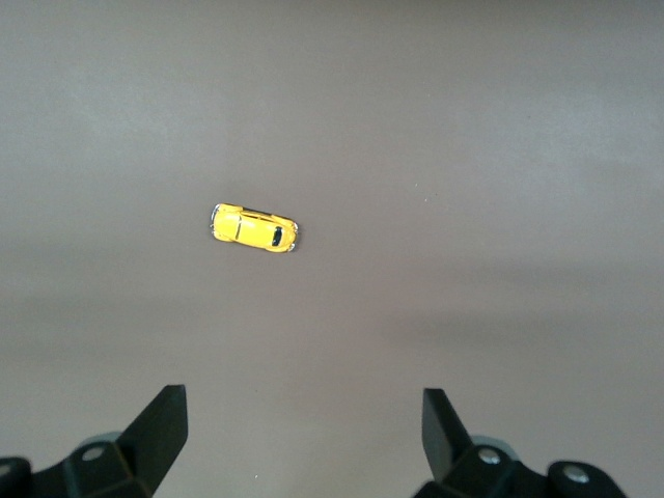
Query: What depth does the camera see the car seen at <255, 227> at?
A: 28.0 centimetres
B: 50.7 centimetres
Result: B
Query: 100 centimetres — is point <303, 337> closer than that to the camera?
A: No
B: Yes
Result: B
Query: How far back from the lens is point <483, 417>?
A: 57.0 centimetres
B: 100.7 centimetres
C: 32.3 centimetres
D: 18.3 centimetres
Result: A
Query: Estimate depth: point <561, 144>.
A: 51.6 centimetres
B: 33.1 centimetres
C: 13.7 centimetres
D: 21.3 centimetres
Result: A
